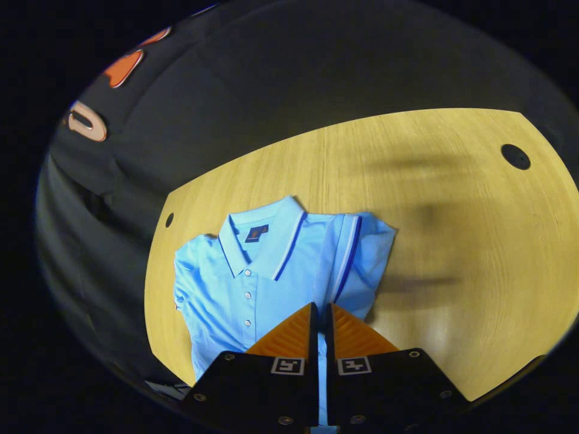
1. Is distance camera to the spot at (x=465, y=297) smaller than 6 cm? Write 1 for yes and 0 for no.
0
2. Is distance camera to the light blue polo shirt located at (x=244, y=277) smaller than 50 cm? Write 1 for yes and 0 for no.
1
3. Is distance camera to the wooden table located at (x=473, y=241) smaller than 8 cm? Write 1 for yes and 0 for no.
0
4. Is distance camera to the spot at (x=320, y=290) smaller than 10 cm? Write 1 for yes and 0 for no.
0
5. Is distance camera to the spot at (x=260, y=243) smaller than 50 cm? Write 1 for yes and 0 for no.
1
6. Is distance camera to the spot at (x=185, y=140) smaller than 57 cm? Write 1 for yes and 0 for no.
1
